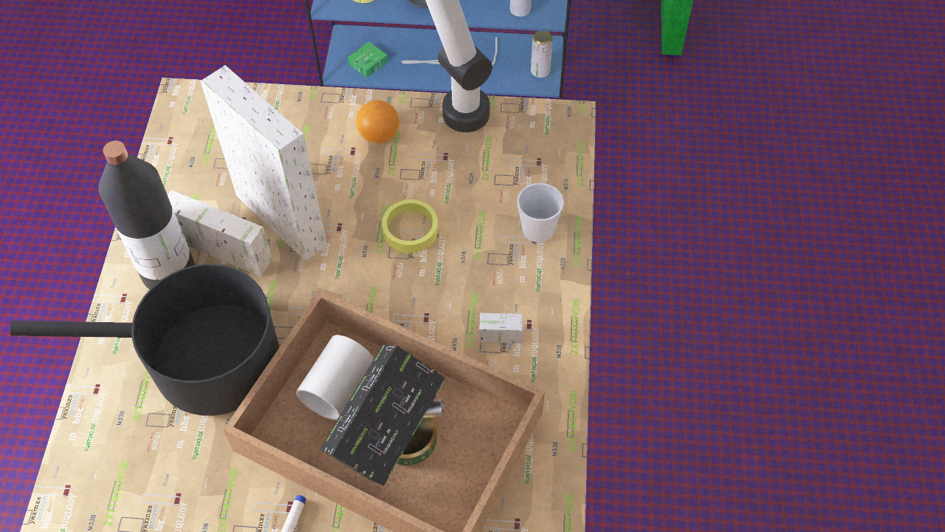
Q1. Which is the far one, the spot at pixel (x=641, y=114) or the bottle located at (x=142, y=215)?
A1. the spot at pixel (x=641, y=114)

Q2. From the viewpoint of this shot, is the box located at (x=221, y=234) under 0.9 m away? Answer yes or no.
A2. no

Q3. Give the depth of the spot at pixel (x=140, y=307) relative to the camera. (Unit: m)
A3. 1.62 m

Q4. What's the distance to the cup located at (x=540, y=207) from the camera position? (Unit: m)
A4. 1.82 m

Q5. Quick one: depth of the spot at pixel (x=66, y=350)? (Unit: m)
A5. 2.55 m

